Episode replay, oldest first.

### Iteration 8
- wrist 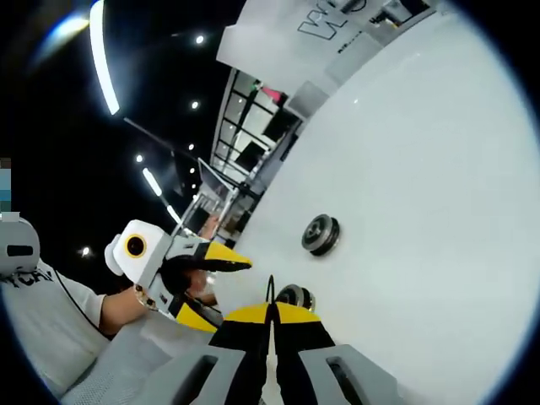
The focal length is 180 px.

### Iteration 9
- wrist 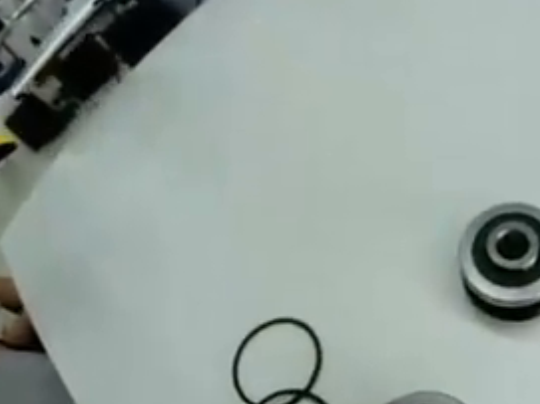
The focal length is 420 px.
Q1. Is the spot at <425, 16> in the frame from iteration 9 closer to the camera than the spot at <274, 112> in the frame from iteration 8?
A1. Yes

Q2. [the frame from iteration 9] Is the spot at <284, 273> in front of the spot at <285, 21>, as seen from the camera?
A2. Yes

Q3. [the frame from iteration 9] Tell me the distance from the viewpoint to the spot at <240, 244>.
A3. 0.23 meters

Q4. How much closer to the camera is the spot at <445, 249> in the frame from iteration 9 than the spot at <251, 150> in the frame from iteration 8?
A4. 2.76 meters

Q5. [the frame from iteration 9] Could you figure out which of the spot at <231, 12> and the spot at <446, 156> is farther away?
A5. The spot at <231, 12>

